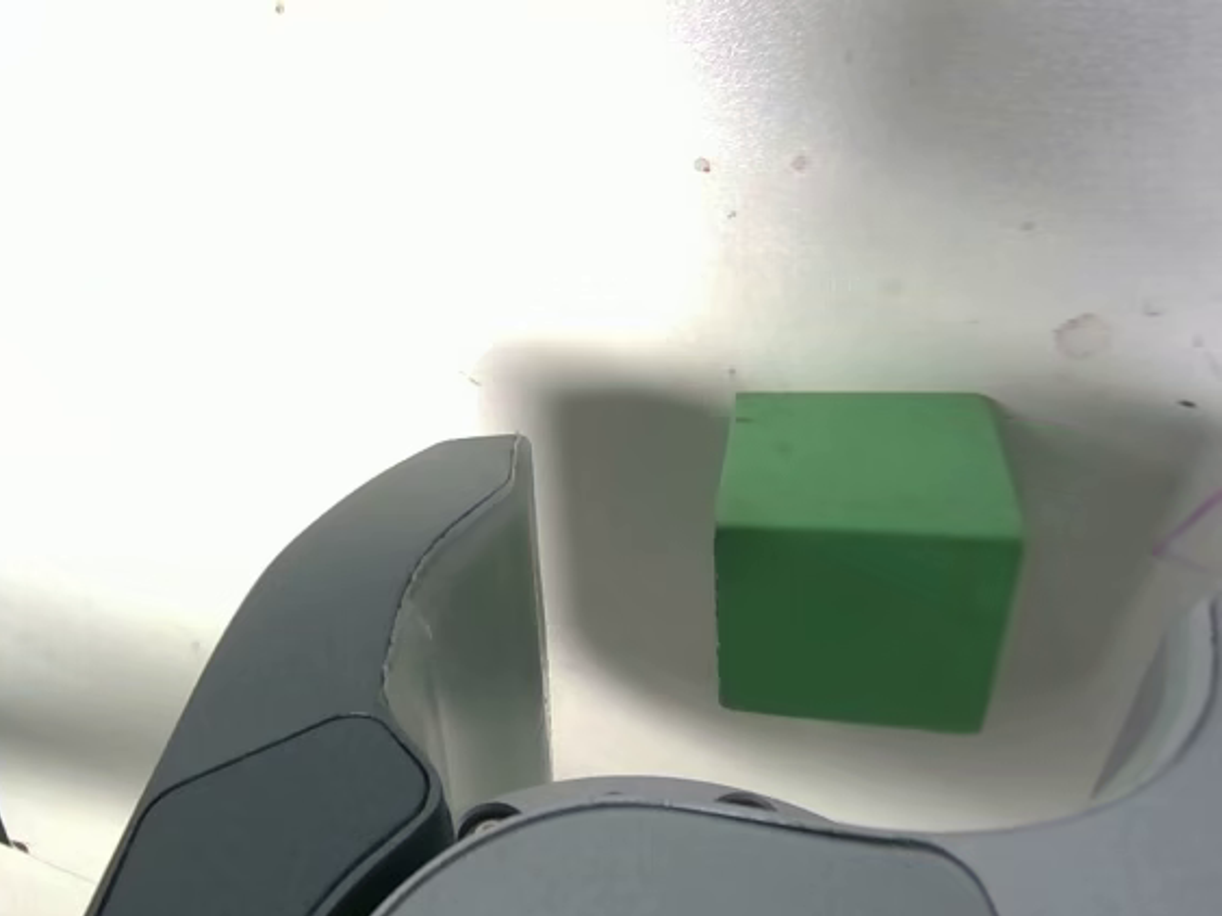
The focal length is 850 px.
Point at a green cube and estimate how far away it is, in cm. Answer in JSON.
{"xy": [867, 511], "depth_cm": 11.7}
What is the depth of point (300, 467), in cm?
19.2
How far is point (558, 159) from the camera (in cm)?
13.6
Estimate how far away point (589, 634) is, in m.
0.197
